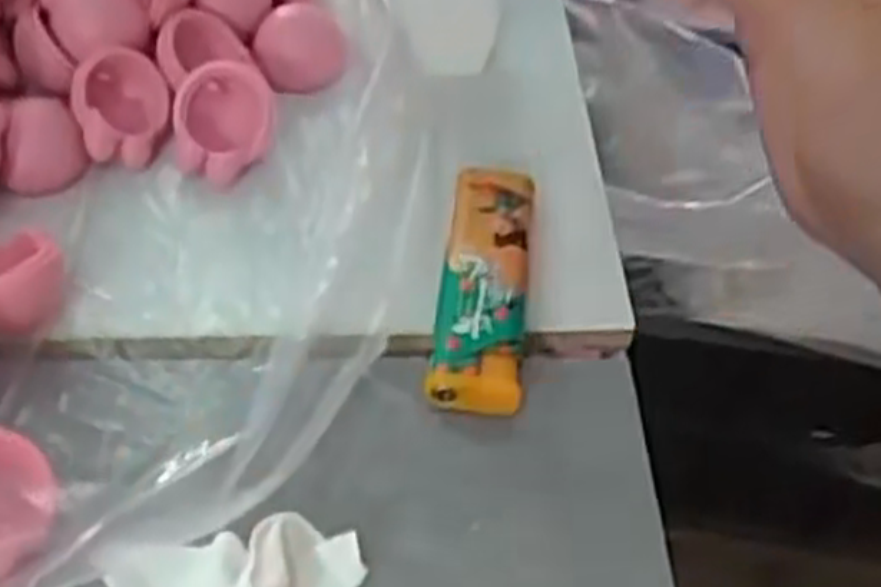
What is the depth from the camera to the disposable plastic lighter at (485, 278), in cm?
29.8
